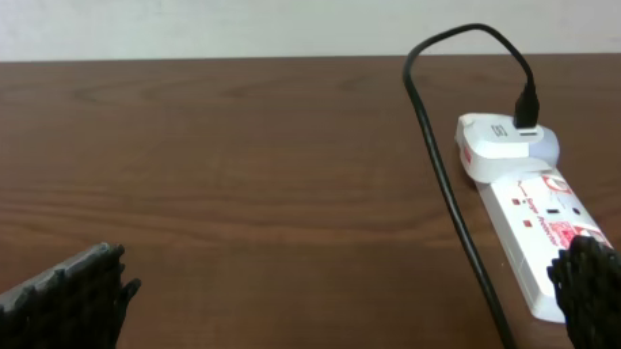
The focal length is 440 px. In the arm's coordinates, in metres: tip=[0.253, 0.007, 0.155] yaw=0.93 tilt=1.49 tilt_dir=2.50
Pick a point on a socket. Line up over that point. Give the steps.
Socket: pixel (532, 232)
Going straight down, the gripper lands: below the image
Gap right in the image ≈ 0.128 m
Gap up in the image ≈ 0.155 m
Image right, in the arm's axes = (cos(yaw), sin(yaw)) = (cos(0.93), sin(0.93)) = (0.598, 0.802)
Image up, in the arm's axes = (-sin(yaw), cos(yaw)) = (-0.802, 0.598)
Move = gap right · image right + gap up · image up = 0.128 · (0.598, 0.802) + 0.155 · (-0.802, 0.598) = (-0.048, 0.195) m
New position = tip + move = (0.253, 0.007) + (-0.048, 0.195) = (0.205, 0.202) m
Distance to move = √((-0.048)² + 0.195²) = 0.201 m
Lined up to begin with (within 0.02 m)? 0.201 ≥ 0.02, so no
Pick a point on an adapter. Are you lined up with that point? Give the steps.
Adapter: pixel (505, 140)
Going straight down, the gripper lands: below the image
Gap right in the image ≈ 0.125 m
Gap up in the image ≈ 0.218 m
Image right, in the arm's axes = (cos(yaw), sin(yaw)) = (cos(0.93), sin(0.93)) = (0.598, 0.802)
Image up, in the arm's axes = (-sin(yaw), cos(yaw)) = (-0.802, 0.598)
Move = gap right · image right + gap up · image up = 0.125 · (0.598, 0.802) + 0.218 · (-0.802, 0.598) = (-0.100, 0.231) m
New position = tip + move = (0.253, 0.007) + (-0.100, 0.231) = (0.153, 0.238) m
Distance to move = √((-0.100)² + 0.231²) = 0.252 m
Lined up (within 0.02 m)? 0.252 ≥ 0.02, so no
